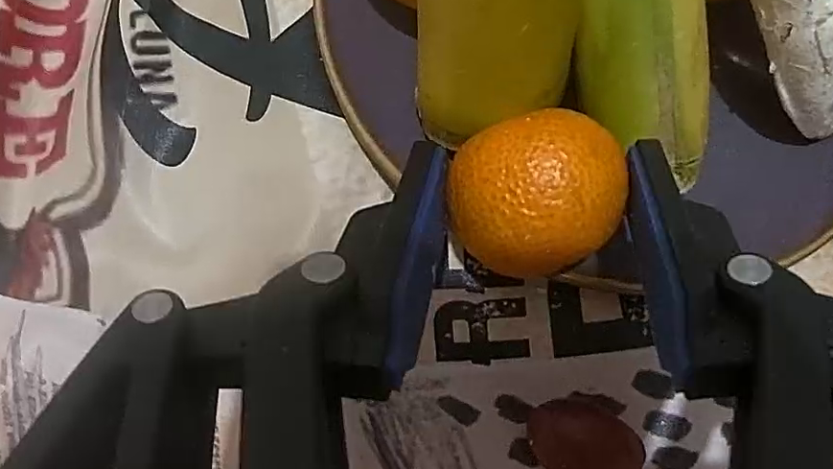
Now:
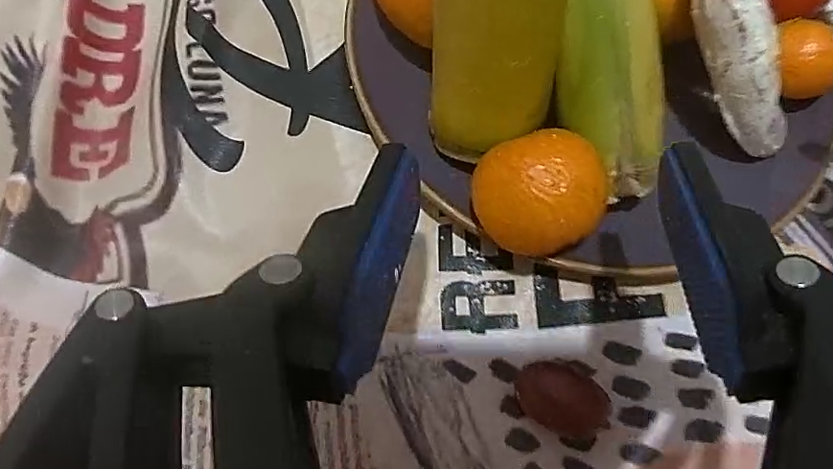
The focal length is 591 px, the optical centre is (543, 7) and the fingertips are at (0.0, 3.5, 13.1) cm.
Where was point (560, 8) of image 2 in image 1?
out of view
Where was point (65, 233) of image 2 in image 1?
[1, 241]
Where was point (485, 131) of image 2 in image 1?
[484, 113]
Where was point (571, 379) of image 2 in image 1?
[594, 418]
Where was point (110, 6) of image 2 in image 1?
out of view
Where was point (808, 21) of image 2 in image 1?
out of view
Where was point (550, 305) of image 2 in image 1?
[569, 328]
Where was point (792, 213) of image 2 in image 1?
out of view
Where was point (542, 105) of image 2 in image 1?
[558, 79]
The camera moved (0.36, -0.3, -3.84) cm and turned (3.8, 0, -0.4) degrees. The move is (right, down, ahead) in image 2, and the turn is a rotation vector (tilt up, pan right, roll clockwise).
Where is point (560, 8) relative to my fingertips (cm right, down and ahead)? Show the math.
Same point in image 1: out of view, so can't triangulate
Estimated depth: about 15.8 cm
Right of the camera = (x - centre x) * depth / focal length = (560 - 543) * 15.8 / 591 = 0.5 cm
Down from the camera = (y - centre y) * depth / focal length = (8 - 7) * 15.8 / 591 = 0.0 cm
Offset = (right, down, depth) - fingertips = (0.5, 0.0, 15.8) - (0.0, 3.5, 13.1) = (0.5, -3.5, 2.7) cm
Would closing now pinch that exact spot? no
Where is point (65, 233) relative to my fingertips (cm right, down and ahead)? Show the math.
Same point in image 1: (1, 241)
Lens distortion: too large to triangulate
Estimated depth: about 13.7 cm
Right of the camera: about -15.9 cm
Down from the camera: about 7.5 cm
Offset = (right, down, depth) - fingertips = (-15.9, 7.5, 13.7) - (0.0, 3.5, 13.1) = (-15.9, 4.0, 0.6) cm
Would closing now pinch that exact spot? no
